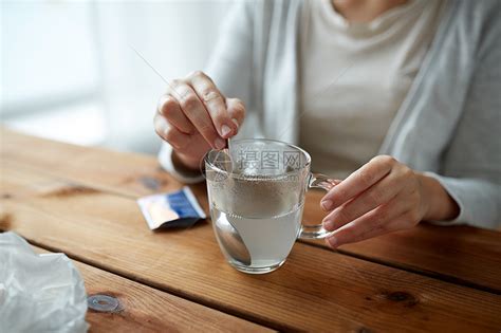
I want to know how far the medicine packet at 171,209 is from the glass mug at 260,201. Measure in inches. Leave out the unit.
5.7

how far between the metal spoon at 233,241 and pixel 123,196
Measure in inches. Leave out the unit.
7.4

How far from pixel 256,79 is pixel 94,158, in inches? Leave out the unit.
10.1

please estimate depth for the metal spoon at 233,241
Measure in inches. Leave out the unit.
24.3

